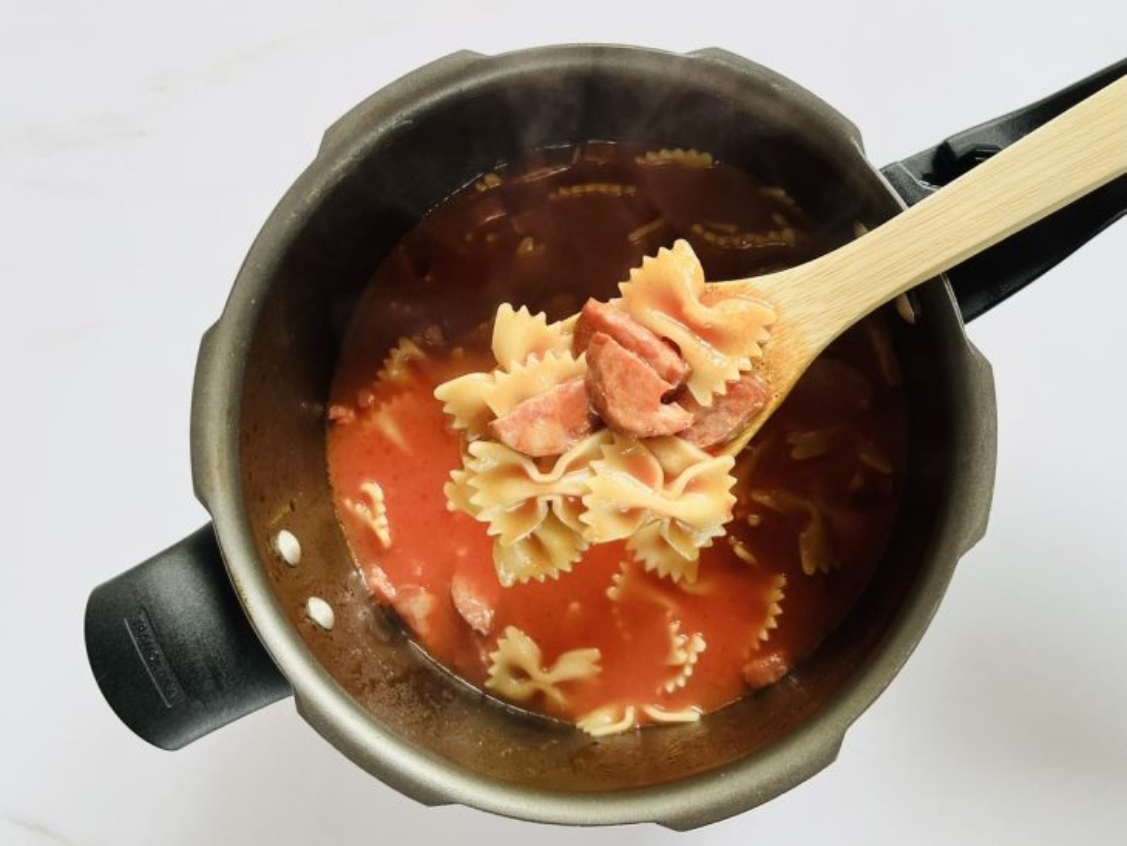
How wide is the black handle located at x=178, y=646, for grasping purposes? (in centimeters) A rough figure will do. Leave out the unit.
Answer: 5
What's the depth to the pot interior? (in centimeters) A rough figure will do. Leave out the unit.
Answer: 51
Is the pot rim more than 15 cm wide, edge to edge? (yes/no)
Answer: Yes.
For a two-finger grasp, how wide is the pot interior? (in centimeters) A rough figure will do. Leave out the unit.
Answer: 23
